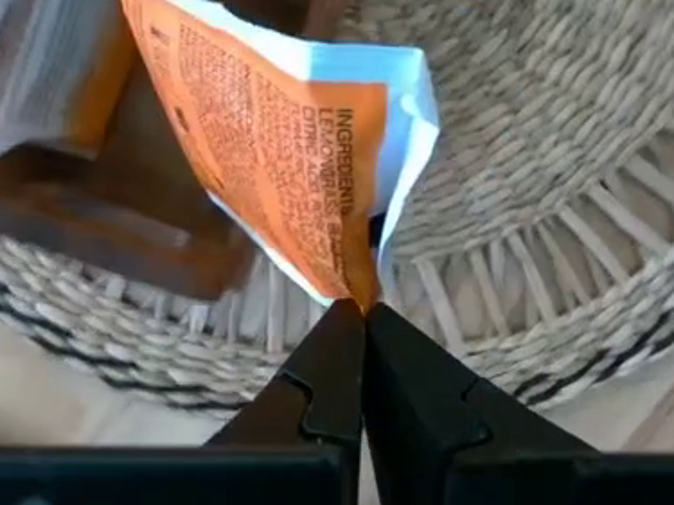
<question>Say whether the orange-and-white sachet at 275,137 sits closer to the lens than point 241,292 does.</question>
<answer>yes</answer>
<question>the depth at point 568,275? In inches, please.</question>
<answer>Around 8.1 inches.</answer>
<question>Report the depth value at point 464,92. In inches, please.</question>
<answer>That's 7.5 inches.</answer>
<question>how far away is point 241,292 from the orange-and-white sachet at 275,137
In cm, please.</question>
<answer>Just about 11.3 centimetres.</answer>
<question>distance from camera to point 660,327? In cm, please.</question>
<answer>Depth: 21.2 centimetres.</answer>
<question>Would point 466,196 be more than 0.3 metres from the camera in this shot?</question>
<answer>no</answer>
